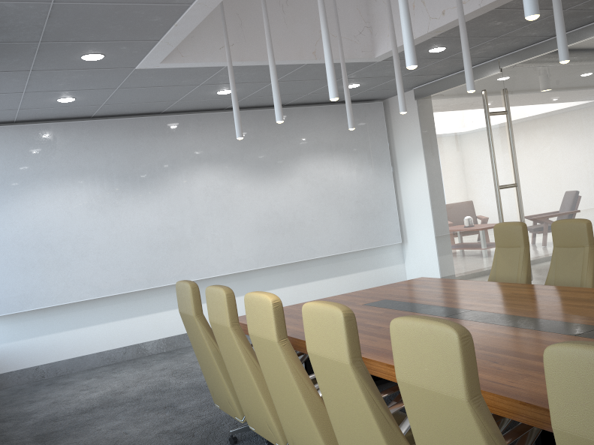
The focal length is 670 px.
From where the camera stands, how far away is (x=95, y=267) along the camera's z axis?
9.33 meters

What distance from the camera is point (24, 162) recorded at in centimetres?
898

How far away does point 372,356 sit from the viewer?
4.11 m

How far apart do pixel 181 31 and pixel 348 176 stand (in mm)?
5795

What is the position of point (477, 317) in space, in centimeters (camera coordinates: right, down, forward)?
(132, 69, 484)

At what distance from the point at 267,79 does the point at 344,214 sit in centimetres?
336

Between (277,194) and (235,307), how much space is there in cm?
617

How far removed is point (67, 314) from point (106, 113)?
2.83m

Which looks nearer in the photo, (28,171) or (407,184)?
(28,171)

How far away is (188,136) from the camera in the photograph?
996cm

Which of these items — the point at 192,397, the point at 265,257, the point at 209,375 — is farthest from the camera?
the point at 265,257

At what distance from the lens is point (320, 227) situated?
35.6 ft

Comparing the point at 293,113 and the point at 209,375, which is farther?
the point at 293,113

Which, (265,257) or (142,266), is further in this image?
(265,257)

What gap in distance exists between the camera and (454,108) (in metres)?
9.97

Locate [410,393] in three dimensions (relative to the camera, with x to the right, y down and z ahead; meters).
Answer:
(0.44, 0.67, 2.60)

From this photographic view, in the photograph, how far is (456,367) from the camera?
2.30m

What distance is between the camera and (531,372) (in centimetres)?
332

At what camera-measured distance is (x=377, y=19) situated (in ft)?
25.4

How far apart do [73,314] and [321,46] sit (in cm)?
506

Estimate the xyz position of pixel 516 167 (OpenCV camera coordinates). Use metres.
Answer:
(3.00, -0.75, 9.01)

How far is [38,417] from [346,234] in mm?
5561

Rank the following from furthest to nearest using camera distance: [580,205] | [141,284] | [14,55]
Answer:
[141,284] > [580,205] > [14,55]
